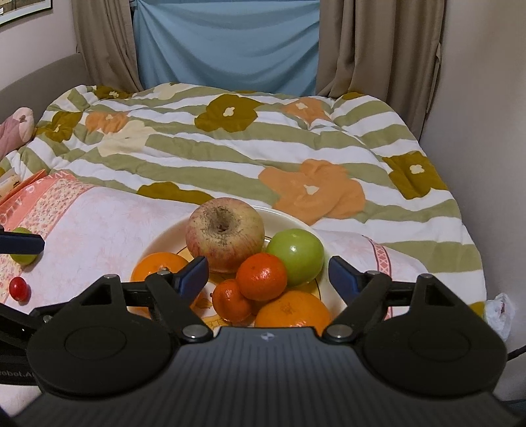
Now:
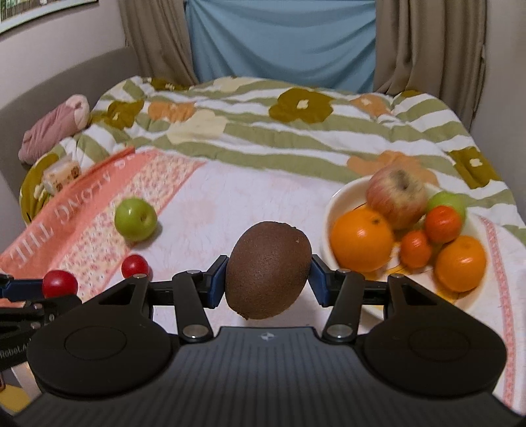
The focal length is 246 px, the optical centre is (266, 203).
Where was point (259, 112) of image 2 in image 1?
[185, 121]
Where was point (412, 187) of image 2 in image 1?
[231, 228]
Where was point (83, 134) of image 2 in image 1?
[27, 147]
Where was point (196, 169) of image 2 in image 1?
[78, 196]
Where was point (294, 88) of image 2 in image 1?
[225, 94]
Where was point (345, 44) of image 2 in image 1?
[289, 46]
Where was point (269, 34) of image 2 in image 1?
[212, 38]
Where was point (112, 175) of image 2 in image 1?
[23, 199]
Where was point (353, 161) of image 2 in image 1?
[267, 173]
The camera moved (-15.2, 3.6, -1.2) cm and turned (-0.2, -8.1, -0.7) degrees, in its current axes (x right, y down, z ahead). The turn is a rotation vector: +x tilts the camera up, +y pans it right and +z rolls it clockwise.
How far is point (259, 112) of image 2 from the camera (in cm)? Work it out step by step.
Match in image 1: (185, 121)
Lens distortion: too large to triangulate
Depth by eye ≈ 92.0 cm
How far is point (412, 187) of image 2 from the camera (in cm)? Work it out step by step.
Match in image 1: (231, 228)
Lens distortion: too large to triangulate
Depth by eye ≈ 22.0 cm
